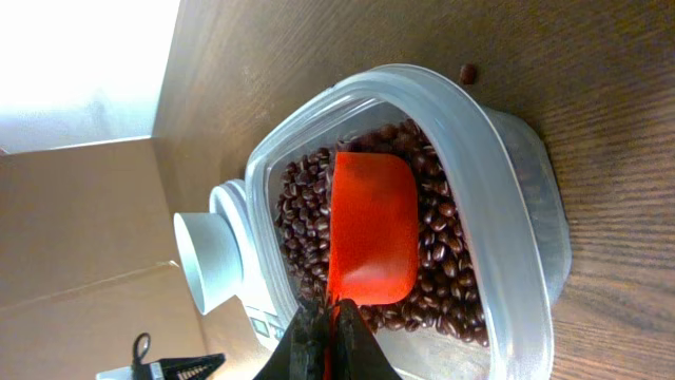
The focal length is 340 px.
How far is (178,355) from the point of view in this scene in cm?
108.4

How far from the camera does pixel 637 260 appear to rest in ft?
0.385

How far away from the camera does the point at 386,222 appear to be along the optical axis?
0.109 metres

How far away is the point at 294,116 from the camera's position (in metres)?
0.142

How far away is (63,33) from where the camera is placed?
526 mm

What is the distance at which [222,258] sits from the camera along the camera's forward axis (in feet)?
1.189

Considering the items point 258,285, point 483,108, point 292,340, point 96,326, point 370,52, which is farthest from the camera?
point 96,326

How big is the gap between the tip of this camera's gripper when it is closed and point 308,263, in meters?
0.095

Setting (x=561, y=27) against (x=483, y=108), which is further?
(x=483, y=108)

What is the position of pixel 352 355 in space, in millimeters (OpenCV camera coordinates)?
(3, 30, 62)

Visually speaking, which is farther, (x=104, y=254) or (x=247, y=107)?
(x=104, y=254)

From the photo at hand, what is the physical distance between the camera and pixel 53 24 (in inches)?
19.80

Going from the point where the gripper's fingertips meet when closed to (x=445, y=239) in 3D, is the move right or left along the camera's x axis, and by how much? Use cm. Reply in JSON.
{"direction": "right", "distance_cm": 4.4}

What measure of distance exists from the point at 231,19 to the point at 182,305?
101.0 centimetres

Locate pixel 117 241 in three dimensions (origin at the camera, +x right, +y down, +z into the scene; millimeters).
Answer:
(-667, 160, 1044)

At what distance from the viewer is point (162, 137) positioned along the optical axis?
93.5 centimetres

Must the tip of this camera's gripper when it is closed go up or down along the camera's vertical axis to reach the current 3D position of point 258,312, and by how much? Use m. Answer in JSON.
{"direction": "down", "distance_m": 0.121}

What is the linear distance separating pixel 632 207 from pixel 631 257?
18mm

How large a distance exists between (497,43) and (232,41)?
31.7 cm

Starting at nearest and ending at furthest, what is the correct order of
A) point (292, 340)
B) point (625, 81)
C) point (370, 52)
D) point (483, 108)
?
1. point (292, 340)
2. point (625, 81)
3. point (483, 108)
4. point (370, 52)

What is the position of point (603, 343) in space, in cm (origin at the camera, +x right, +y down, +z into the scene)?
(10.4, 6.0, 13.1)

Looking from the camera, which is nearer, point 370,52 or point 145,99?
point 370,52

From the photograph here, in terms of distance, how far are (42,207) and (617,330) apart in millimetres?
1251

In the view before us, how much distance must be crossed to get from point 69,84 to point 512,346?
0.860m

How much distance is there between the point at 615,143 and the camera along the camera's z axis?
0.115 meters

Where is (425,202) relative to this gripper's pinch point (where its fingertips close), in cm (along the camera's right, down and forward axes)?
(3.5, -3.0, 3.8)

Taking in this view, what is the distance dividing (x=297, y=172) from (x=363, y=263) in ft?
0.309
